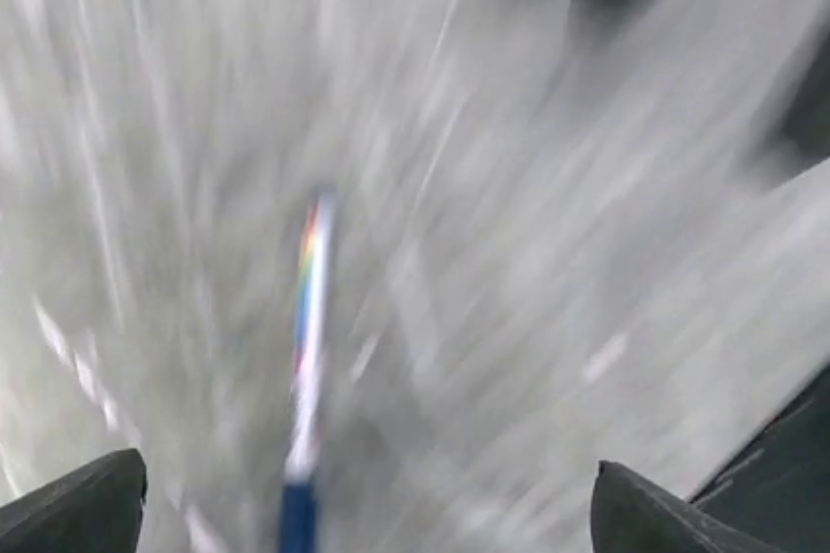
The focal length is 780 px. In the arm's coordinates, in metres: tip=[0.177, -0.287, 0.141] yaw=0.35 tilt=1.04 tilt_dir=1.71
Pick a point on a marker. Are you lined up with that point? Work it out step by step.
Marker: pixel (297, 526)
Where the gripper would land if lowered vertically: (255, 474)
Gap right in the image ≈ 0.016 m
Gap up in the image ≈ -0.020 m
Image right, in the arm's axes = (cos(yaw), sin(yaw)) = (cos(0.35), sin(0.35)) = (0.939, 0.343)
Image up, in the arm's axes = (-sin(yaw), cos(yaw)) = (-0.343, 0.939)
Move = gap right · image right + gap up · image up = 0.016 · (0.939, 0.343) + (-0.020) · (-0.343, 0.939) = (0.022, -0.013) m
New position = tip + move = (0.177, -0.287) + (0.022, -0.013) = (0.199, -0.300) m
Length of the move = √(0.022² + (-0.013)²) = 0.026 m
Lined up (within 0.02 m)? 0.026 ≥ 0.02, so no
